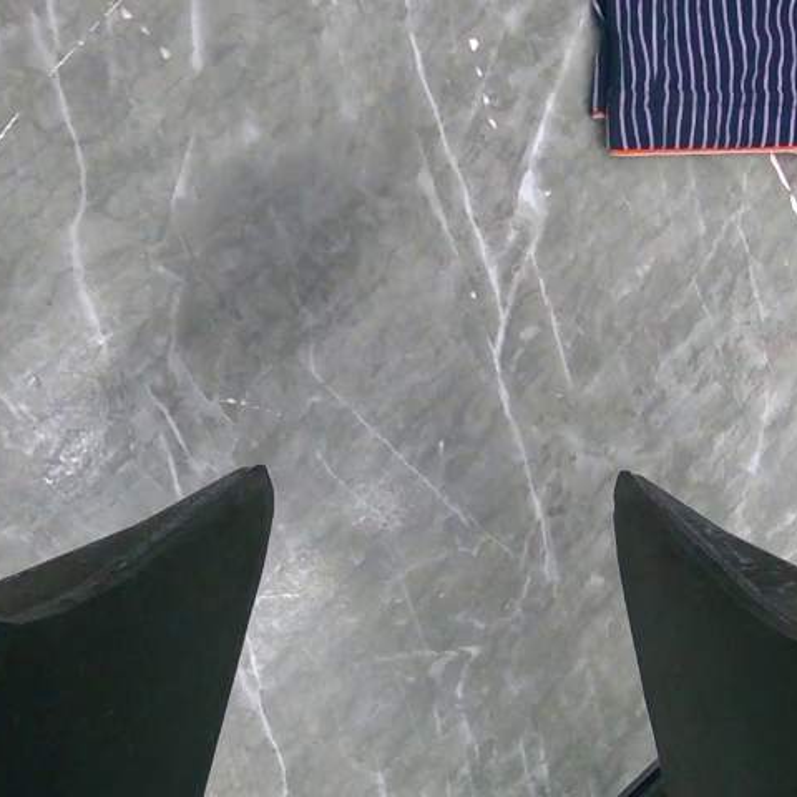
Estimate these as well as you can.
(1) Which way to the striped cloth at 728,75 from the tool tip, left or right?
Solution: right
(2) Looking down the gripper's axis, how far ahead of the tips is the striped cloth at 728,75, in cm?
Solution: 21.5
